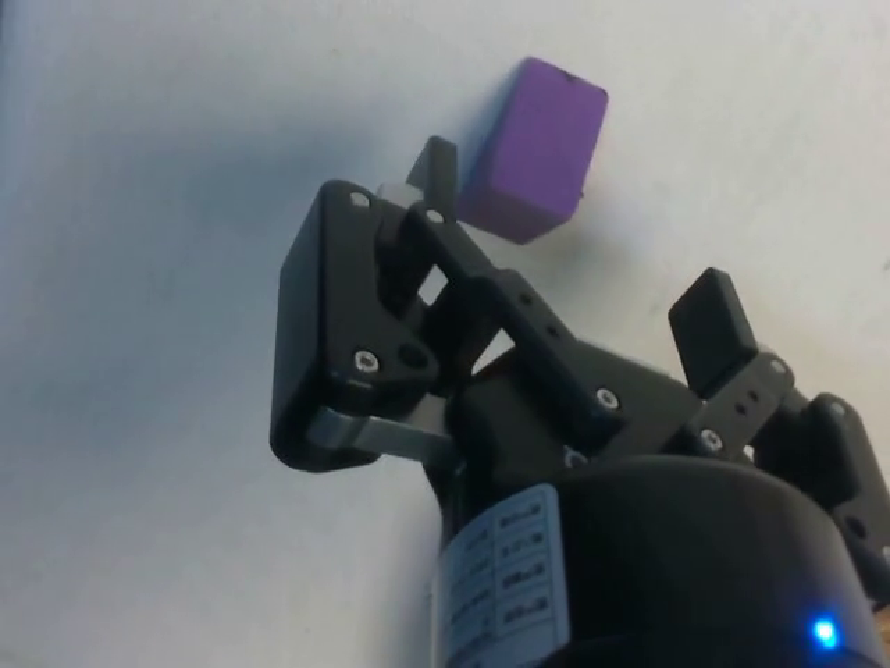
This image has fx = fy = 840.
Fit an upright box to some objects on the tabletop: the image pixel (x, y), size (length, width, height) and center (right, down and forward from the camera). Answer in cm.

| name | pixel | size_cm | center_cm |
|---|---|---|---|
| purple block | [529, 177] | [5.5, 3.1, 2.9] | [2.6, -5.3, 26.6] |

